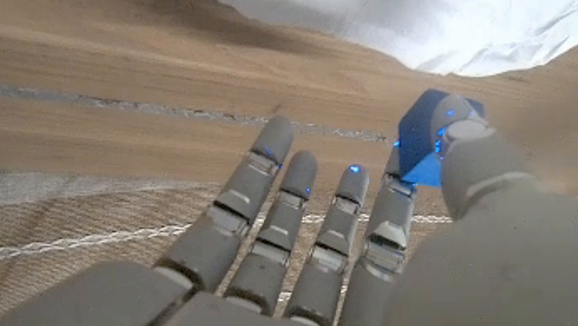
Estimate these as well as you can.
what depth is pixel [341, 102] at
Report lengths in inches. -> Somewhere near 10.7 in.
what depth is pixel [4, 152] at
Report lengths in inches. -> Somewhere near 16.3 in.
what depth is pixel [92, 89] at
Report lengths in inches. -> Somewhere near 10.4 in.
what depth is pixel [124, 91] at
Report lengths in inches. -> Somewhere near 10.5 in.
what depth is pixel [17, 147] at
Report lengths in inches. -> Somewhere near 15.6 in.
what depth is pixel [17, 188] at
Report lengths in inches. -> Somewhere near 19.8 in.
